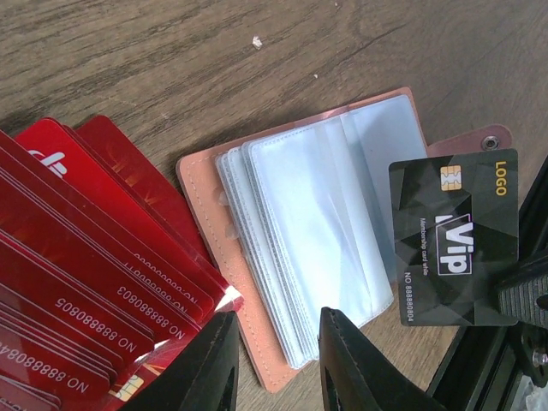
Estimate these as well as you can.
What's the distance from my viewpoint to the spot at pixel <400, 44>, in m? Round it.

0.21 m.

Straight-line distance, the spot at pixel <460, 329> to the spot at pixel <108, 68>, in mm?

265 mm.

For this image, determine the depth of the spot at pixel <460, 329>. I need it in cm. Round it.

24 cm.

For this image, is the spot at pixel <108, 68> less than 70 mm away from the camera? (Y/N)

N.

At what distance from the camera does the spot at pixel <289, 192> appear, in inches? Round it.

5 in.

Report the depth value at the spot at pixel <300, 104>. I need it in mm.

163 mm.

